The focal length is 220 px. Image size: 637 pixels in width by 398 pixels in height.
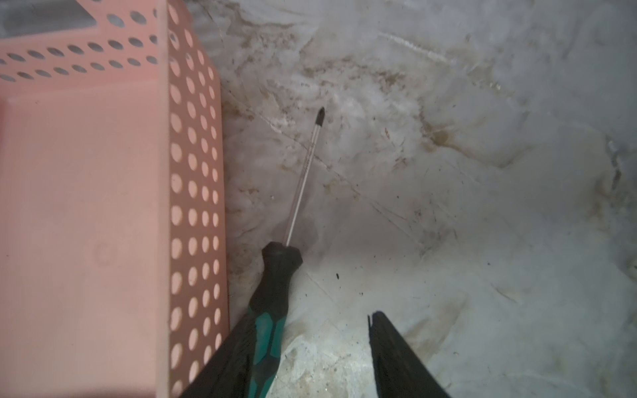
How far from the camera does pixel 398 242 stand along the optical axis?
17.0cm

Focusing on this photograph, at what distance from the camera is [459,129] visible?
7.05 inches

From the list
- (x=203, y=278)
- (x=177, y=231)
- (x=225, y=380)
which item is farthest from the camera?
(x=203, y=278)

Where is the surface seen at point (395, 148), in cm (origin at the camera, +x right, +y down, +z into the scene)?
(6.5, -3.6, 17.9)

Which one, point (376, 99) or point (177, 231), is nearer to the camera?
point (177, 231)

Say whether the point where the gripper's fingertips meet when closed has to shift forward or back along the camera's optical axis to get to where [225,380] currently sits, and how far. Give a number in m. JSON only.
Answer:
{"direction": "back", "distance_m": 0.031}

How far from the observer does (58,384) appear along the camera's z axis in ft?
0.540

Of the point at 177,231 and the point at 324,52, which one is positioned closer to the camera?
the point at 177,231

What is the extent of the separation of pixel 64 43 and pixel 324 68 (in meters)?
0.176

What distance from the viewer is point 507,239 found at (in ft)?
0.548

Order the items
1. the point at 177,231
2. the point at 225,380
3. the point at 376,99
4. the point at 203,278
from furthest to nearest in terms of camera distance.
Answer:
1. the point at 376,99
2. the point at 203,278
3. the point at 177,231
4. the point at 225,380

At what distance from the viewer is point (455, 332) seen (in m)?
0.161

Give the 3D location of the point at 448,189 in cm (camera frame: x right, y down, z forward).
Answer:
(10.5, -0.5, 17.3)

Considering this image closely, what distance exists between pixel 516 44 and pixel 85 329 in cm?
40.2

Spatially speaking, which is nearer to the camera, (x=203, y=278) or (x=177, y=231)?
(x=177, y=231)

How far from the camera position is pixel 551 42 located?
18.5 centimetres

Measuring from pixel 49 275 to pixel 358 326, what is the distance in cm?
24.1

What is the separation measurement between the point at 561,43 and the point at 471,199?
14.7 centimetres

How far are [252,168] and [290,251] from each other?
6.9 centimetres

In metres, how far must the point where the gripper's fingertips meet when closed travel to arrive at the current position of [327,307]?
0.077

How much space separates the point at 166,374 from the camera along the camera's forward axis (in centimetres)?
8.8

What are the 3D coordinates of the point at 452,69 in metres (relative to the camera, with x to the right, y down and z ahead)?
(0.115, -0.099, 0.185)

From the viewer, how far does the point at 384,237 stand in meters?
0.170

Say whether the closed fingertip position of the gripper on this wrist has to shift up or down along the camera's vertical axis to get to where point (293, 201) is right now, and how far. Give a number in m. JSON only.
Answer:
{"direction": "up", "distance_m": 0.047}

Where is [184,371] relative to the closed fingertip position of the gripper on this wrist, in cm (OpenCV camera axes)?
(-5.9, 2.6, 1.0)

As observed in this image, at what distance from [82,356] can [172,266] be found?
0.496ft

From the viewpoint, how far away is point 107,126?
0.607 feet
